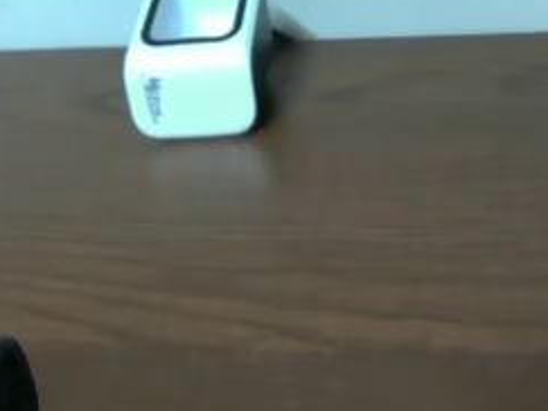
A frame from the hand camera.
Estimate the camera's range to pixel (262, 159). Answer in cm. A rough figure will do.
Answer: 48
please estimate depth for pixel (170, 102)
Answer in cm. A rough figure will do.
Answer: 50
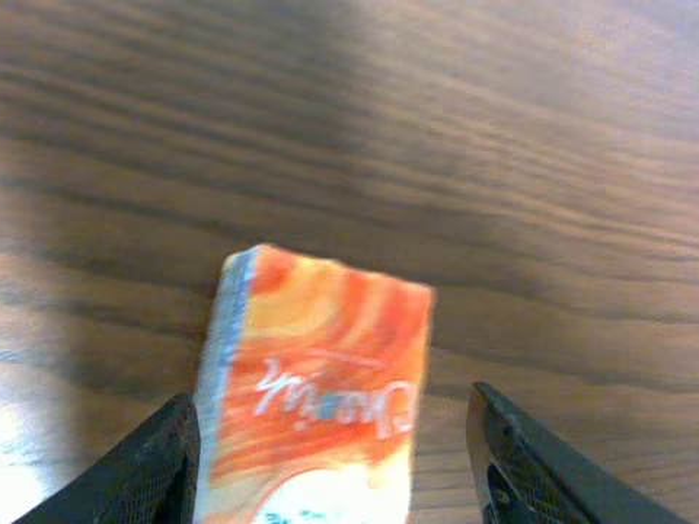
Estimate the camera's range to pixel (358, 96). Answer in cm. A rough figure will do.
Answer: 16
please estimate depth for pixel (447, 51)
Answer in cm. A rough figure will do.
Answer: 18
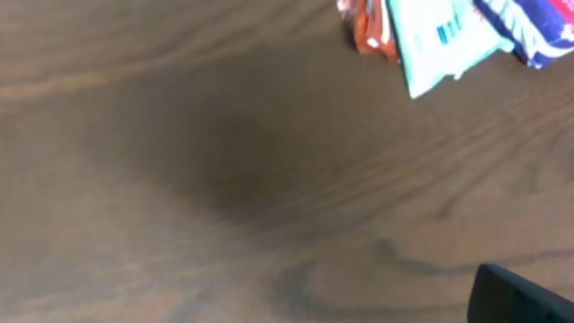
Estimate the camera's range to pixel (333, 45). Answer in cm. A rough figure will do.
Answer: 44
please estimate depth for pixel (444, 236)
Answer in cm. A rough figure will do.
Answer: 39
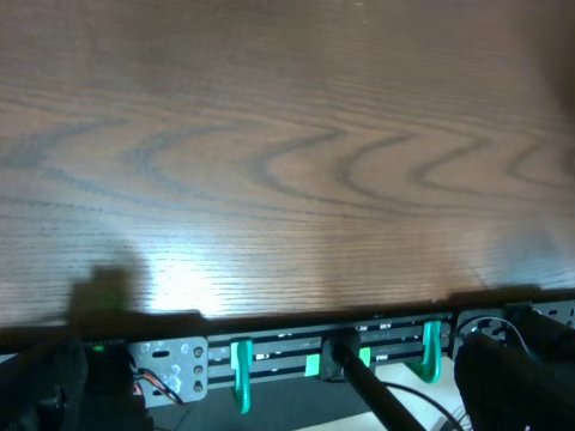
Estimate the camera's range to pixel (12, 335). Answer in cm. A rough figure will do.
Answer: 34
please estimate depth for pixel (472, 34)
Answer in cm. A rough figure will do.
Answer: 44
